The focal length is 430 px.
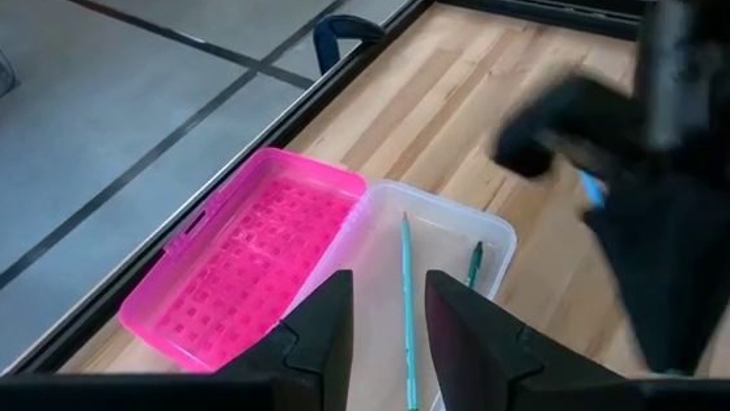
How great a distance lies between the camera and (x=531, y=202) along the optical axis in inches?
15.62

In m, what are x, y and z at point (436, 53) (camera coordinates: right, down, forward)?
(0.093, -0.200, 0.564)

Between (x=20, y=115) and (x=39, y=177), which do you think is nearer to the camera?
(x=39, y=177)

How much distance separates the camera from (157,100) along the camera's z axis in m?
2.217

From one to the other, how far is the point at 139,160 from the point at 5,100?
125.0 cm

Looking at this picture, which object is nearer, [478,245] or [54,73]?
[478,245]

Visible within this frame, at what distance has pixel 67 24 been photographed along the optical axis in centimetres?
293.5

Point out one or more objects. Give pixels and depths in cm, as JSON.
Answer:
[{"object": "teal pencil", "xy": [408, 323], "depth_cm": 33.6}]

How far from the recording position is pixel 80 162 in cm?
197.6

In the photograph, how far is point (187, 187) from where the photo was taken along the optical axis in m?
1.761

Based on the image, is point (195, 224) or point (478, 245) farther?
point (195, 224)

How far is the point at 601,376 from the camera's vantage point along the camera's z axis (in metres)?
0.058

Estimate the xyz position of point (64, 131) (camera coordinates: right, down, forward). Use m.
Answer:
(-1.557, -0.383, 2.157)

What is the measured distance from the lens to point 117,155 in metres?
1.978

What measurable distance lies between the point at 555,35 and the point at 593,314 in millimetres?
383

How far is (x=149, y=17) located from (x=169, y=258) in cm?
305.8

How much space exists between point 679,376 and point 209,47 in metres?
2.713

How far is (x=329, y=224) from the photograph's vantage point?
411 millimetres
